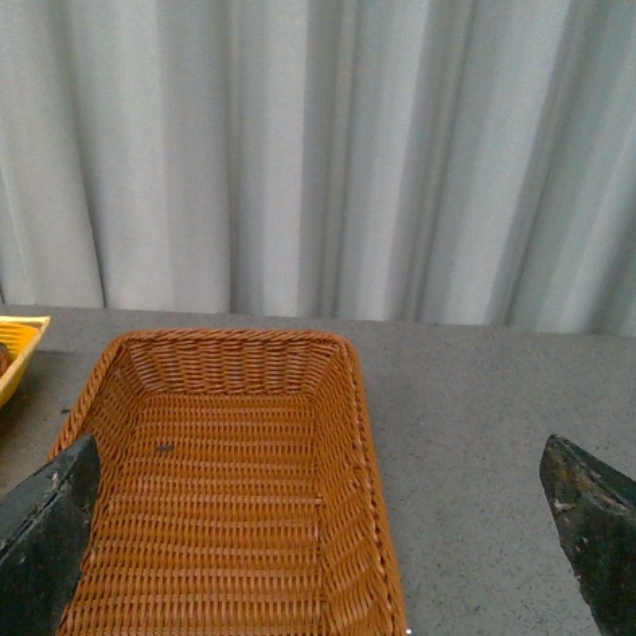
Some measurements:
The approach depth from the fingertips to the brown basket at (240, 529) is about 19 cm.
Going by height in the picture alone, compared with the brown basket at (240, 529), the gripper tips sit higher.
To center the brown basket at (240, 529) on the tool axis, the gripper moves 3 cm to the left and 26 cm down.
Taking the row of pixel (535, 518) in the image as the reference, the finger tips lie above it.
